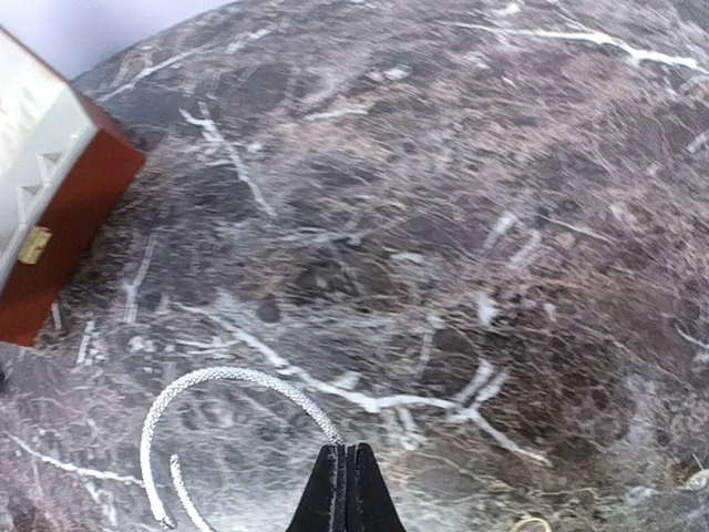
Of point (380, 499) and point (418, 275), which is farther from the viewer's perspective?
point (418, 275)

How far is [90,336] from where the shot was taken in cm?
25.7

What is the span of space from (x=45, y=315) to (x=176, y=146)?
0.689 ft

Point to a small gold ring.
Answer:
(532, 523)

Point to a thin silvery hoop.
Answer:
(226,374)

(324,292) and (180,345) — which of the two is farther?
(180,345)

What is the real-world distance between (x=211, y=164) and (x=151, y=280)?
0.311 ft

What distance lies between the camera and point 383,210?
0.202 m

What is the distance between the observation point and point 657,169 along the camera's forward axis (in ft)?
0.505

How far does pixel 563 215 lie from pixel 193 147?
0.262 meters

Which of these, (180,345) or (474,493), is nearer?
(474,493)

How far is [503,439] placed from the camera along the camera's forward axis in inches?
5.80

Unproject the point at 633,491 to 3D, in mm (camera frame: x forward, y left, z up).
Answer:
(116, -131, -102)

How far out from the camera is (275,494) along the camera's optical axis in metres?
0.172

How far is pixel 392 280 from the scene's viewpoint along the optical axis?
188 mm

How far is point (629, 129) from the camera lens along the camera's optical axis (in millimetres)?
165

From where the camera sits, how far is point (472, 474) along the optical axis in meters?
0.147

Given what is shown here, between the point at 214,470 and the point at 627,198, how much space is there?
270 mm

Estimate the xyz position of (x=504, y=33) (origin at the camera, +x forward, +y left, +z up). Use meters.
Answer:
(0.212, -0.111, 0.161)
